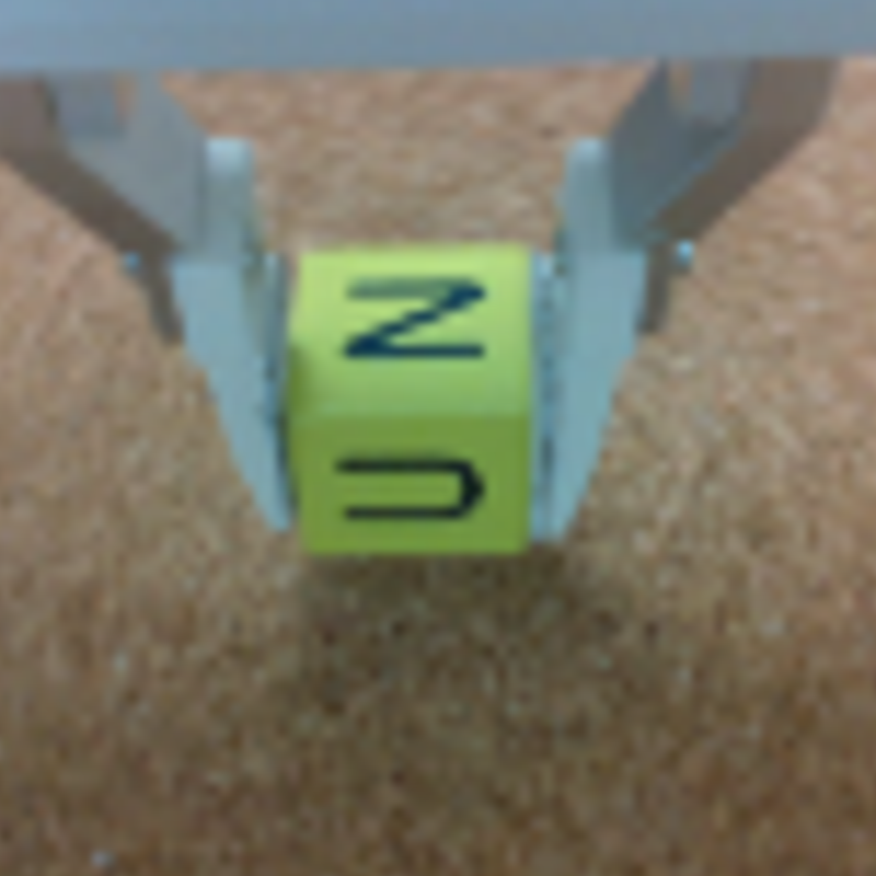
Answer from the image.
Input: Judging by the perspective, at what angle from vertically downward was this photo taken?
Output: 35°
